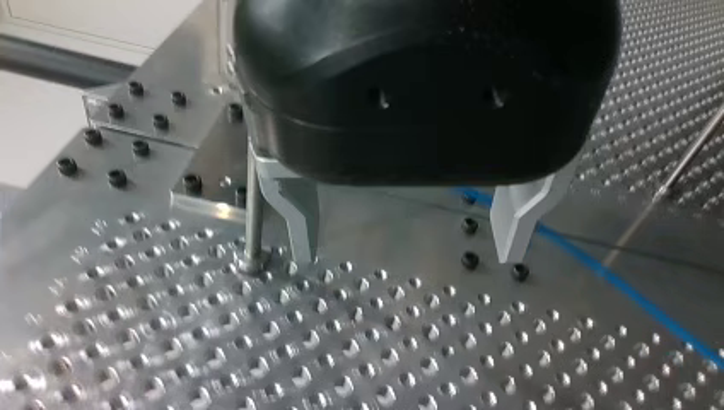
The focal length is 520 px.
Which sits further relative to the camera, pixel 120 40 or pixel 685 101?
pixel 120 40

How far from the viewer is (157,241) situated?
28.0 cm

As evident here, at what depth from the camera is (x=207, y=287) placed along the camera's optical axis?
0.265 m

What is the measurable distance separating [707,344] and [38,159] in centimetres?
144.1

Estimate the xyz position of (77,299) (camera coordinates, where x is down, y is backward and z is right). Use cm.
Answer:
(3.9, -24.7, -13.7)

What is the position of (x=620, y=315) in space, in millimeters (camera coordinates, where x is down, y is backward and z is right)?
(58, -304, 148)

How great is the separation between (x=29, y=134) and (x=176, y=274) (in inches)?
53.43

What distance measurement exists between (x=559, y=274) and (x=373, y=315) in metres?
0.125

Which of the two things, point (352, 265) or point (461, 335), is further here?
point (352, 265)

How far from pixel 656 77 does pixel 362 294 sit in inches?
18.11

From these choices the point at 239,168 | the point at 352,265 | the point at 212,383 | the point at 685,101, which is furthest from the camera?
the point at 685,101

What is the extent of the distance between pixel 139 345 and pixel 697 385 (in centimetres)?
28.6

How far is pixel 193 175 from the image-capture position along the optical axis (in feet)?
1.004

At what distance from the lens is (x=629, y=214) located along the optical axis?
14.77 inches

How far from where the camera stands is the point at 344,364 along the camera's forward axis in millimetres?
249

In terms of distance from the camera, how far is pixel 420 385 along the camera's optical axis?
0.248 meters

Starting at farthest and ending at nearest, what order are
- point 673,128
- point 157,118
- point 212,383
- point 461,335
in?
1. point 673,128
2. point 157,118
3. point 461,335
4. point 212,383

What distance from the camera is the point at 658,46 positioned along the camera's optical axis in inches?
24.52

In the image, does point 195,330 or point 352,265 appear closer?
point 195,330

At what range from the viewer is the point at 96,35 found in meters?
1.667

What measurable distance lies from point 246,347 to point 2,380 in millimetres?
100

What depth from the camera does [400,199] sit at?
341 millimetres

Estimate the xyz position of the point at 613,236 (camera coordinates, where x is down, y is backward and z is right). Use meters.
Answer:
(0.014, -0.354, 0.168)
